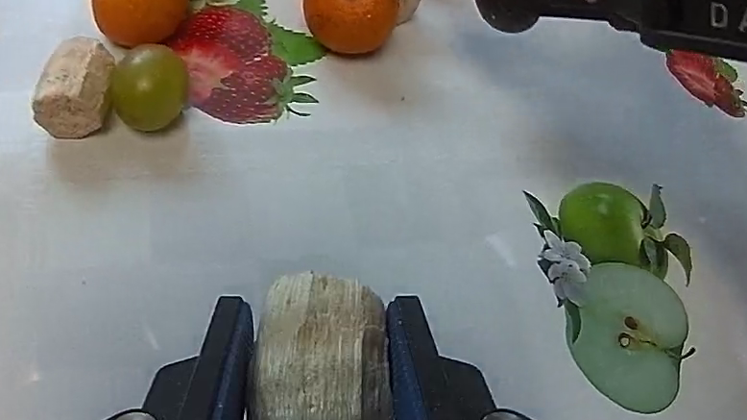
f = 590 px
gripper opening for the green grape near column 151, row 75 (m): 0.024
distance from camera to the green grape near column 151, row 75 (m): 0.178
